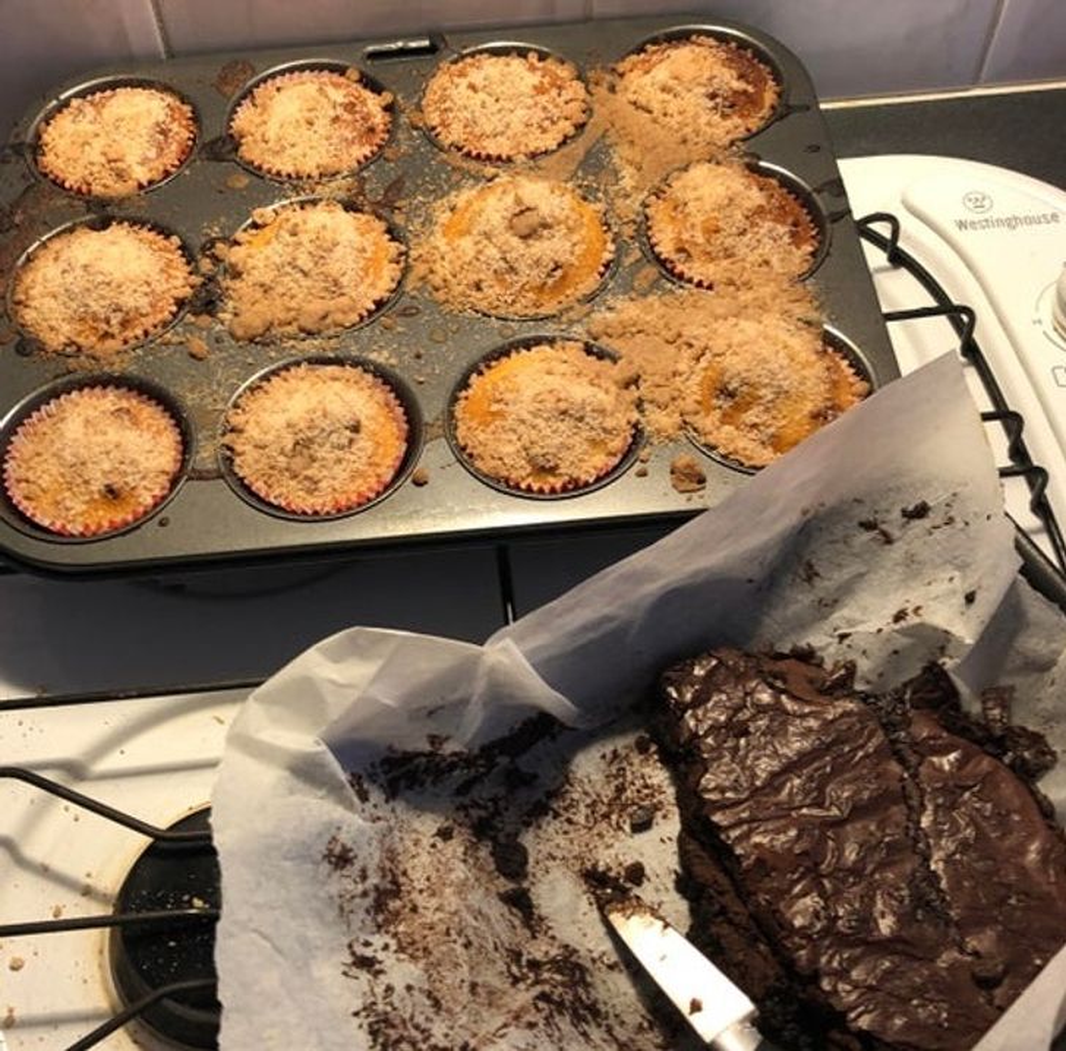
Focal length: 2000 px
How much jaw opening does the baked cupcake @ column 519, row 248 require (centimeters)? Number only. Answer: 7.1
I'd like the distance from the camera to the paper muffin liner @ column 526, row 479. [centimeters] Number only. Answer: 71.5
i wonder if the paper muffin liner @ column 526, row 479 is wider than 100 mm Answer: No
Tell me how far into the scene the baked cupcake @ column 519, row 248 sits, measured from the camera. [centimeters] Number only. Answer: 75.9
